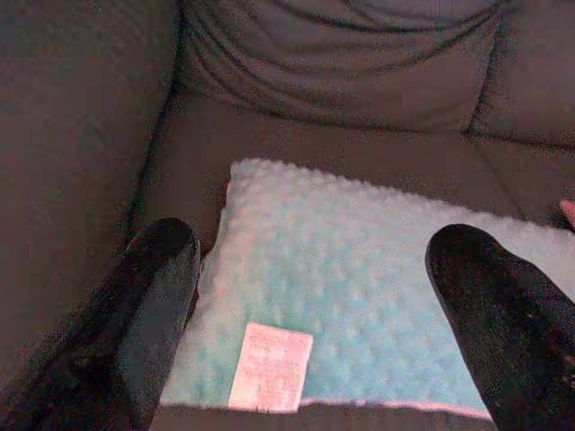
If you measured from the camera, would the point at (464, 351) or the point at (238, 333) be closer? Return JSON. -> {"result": "point at (464, 351)"}
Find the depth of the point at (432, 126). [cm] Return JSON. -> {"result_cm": 61.3}
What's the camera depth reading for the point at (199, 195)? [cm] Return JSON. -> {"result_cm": 41.6}
